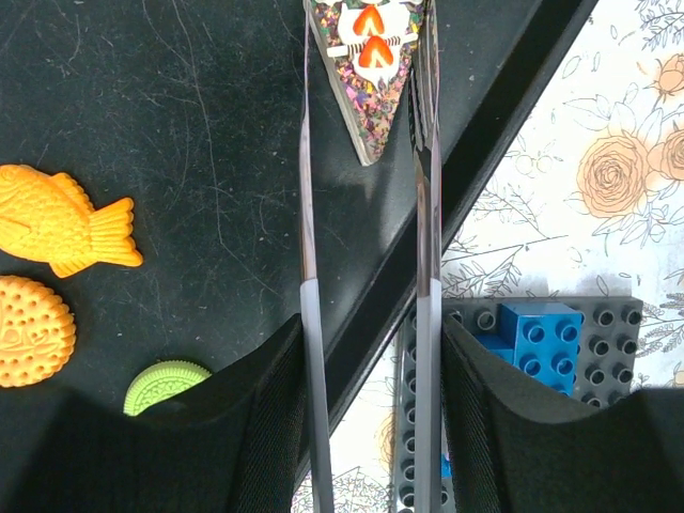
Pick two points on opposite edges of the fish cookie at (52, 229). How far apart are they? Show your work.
Physical span ~ 3.5 cm
Opposite edges: (40, 261), (72, 178)
Span in pixels = sqrt((72 - 40)**2 + (261 - 178)**2) = 89 px
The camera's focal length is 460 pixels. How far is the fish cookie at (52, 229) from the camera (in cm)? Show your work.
Distance from the camera = focal length * physical span / span in pixels = 460 * 3.5 / 89 = 18.1 cm
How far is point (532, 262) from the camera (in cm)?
23.1
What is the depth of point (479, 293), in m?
0.231
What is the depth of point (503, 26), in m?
0.204
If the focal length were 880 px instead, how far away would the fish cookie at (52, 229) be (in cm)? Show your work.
Distance from the camera = focal length * physical span / span in pixels = 880 * 3.5 / 89 = 34.6 cm
